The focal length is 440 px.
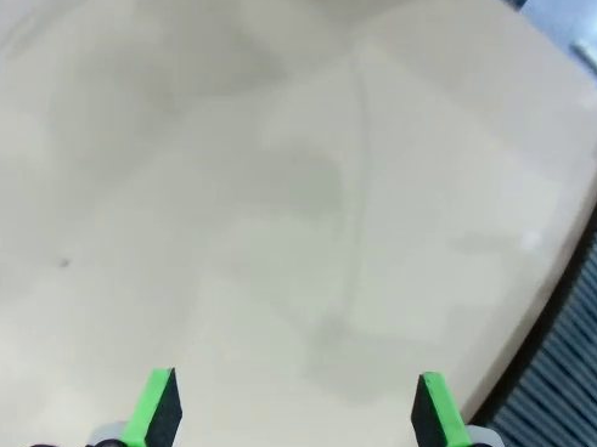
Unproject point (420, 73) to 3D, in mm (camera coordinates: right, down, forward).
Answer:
(93, -116, 316)

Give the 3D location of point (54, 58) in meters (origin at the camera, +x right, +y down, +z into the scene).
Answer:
(-0.189, -0.132, 0.291)

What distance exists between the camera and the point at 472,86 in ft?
1.05

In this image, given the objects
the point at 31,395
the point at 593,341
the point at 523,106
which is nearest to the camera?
the point at 31,395

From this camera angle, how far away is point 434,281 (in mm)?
291

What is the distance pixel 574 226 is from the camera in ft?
1.02

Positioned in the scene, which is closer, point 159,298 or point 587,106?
point 159,298

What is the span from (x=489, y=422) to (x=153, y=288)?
0.24m

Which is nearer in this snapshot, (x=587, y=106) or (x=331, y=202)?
(x=331, y=202)

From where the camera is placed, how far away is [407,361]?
0.919 ft

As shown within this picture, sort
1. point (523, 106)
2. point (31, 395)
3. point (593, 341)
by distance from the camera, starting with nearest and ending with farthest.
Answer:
point (31, 395) → point (593, 341) → point (523, 106)

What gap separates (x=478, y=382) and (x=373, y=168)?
17.0cm

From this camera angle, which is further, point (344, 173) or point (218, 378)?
point (344, 173)

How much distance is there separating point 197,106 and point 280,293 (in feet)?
0.46

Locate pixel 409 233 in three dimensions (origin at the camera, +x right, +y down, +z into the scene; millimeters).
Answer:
(76, 6, 294)

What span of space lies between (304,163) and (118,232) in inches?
5.23

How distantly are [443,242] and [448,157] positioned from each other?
6.3 cm

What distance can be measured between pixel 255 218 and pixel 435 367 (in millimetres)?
159

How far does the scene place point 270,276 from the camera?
0.28 m

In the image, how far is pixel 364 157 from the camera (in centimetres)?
30.0

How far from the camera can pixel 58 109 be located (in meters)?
0.28

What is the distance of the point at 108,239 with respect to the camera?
274 millimetres

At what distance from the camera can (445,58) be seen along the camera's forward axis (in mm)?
321
